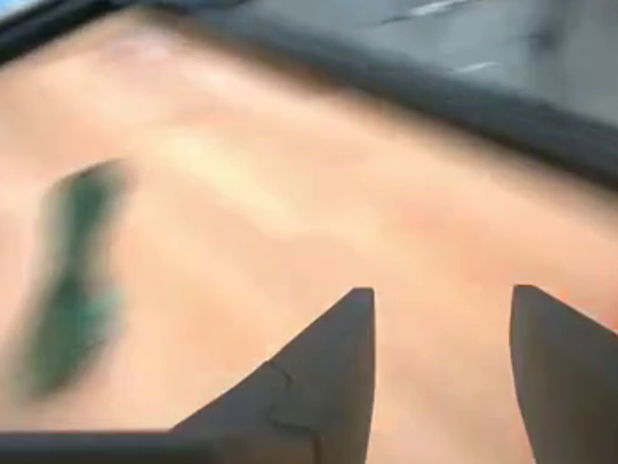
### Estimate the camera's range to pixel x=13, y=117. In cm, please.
Approx. 51.5 centimeters.

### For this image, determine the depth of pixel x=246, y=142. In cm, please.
Approx. 38.7 centimeters.

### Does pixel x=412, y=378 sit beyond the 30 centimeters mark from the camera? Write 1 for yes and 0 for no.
0

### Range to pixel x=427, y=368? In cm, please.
Approx. 22.7 centimeters.

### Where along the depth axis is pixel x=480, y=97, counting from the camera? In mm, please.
Approx. 322 millimeters.

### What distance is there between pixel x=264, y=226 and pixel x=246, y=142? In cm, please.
Approx. 8.9 centimeters.

